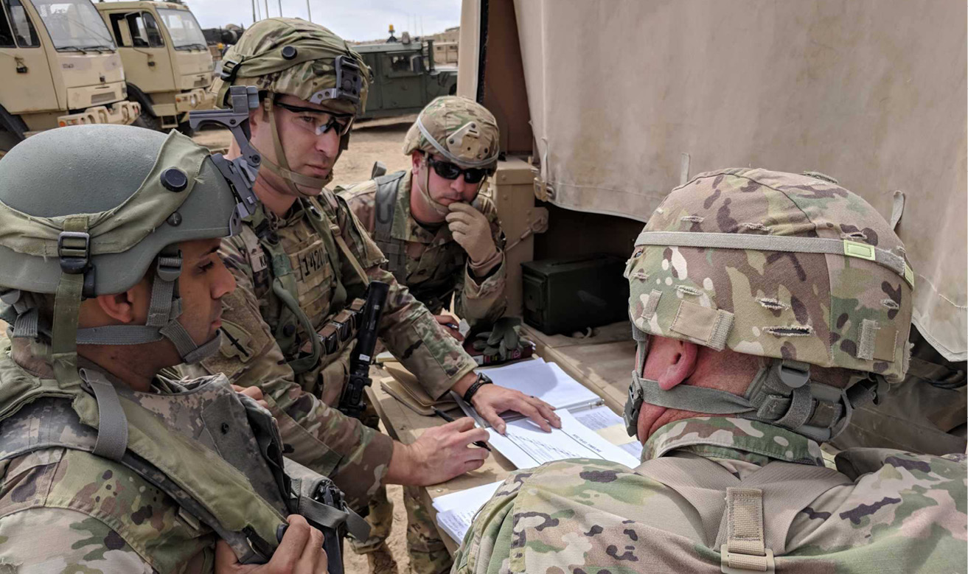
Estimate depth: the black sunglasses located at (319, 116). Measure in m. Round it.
1.4 meters
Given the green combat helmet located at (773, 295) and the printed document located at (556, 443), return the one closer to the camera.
The green combat helmet
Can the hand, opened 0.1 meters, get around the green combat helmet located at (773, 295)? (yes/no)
No
